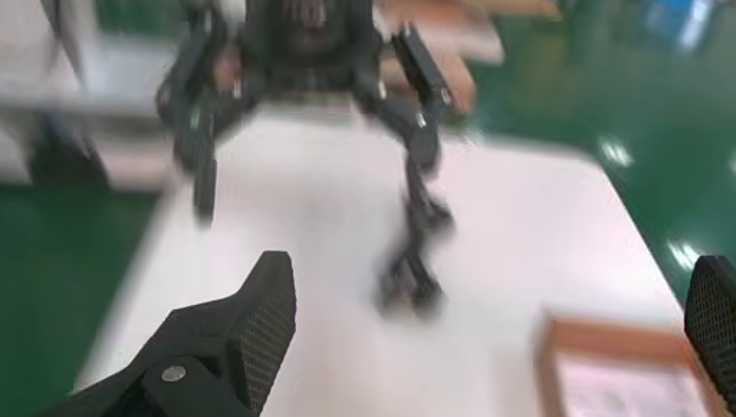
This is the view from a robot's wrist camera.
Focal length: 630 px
1. Find out if the spot at column 48, row 260 is farther than 1m from the camera
Reply YES or NO.
YES
2. Estimate how far from the lens the spot at column 7, row 71 is.
1.56m
3. quick check: the spot at column 99, row 141 or the spot at column 512, row 269 closer to cam?
The spot at column 512, row 269
4. Estimate the camera's range to the spot at column 726, row 294.
0.12m
5. Is the spot at column 718, row 236 nearer to the camera than the spot at column 443, row 266, or the other way round?
The spot at column 443, row 266
6. Roughly how far is the spot at column 718, row 236 from the spot at column 48, row 260 in the actual scene?
1.98m
